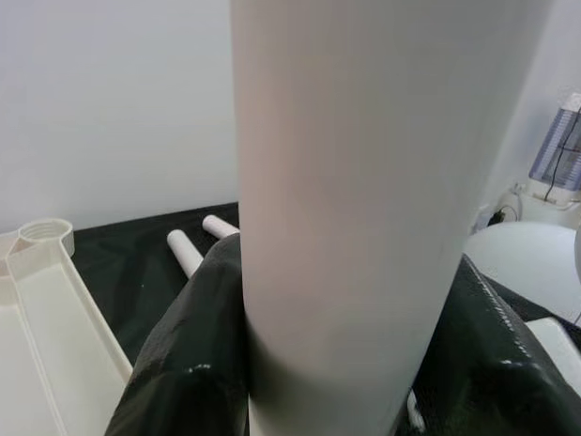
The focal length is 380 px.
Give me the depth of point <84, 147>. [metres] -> 0.421
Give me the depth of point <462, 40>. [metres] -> 0.048
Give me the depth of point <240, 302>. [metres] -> 0.064
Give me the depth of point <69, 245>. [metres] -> 0.440
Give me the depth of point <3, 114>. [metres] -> 0.362
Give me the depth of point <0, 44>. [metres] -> 0.345
